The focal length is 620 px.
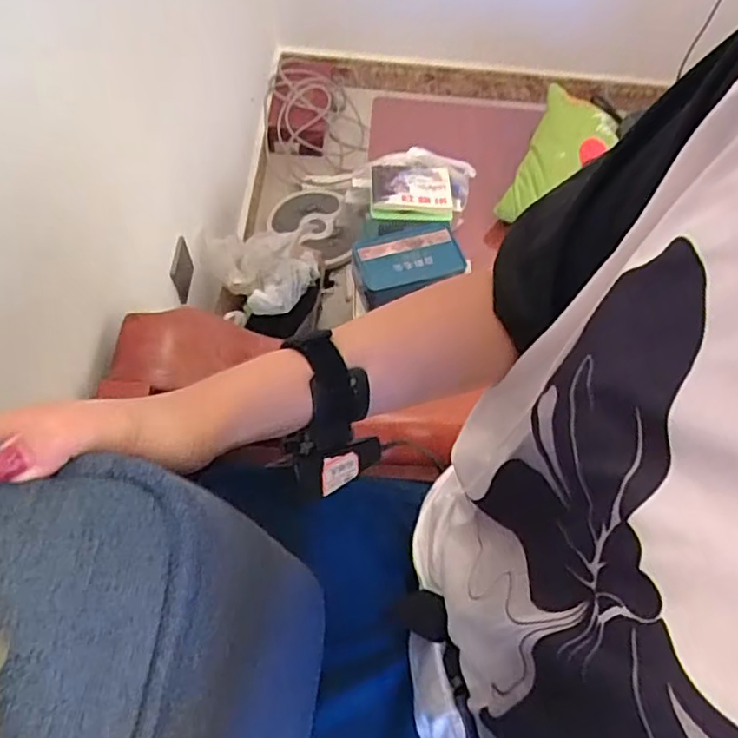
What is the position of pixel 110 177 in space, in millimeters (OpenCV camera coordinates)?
(-676, -501, 1619)

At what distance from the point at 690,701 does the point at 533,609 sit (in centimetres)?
9.9

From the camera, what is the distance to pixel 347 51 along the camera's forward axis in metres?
2.070

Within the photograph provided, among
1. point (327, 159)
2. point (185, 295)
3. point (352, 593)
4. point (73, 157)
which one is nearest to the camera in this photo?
point (352, 593)

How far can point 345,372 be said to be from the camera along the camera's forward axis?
1.142 feet

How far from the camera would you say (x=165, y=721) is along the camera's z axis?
216 mm

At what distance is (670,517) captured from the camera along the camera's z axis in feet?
0.729

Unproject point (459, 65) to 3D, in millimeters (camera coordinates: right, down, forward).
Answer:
(291, -974, 1987)

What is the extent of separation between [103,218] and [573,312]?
1.700 meters

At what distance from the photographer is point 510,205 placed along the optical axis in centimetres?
111.0

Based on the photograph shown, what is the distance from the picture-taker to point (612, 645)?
0.754ft

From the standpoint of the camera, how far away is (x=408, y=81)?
6.576 feet

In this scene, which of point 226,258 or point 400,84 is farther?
point 400,84

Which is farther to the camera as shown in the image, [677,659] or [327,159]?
[327,159]

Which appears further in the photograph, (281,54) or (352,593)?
(281,54)

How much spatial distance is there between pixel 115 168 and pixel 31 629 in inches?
63.56

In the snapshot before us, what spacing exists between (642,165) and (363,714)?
0.800 metres

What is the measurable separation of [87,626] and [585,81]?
2076 millimetres

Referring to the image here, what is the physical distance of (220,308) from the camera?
1.281m

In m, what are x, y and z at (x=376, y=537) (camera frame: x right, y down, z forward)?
(0.011, 0.245, 0.902)

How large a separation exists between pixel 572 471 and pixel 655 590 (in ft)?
0.217

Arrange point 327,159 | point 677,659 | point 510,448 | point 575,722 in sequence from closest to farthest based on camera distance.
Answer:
point 677,659 < point 575,722 < point 510,448 < point 327,159

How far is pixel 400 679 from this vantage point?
858 mm
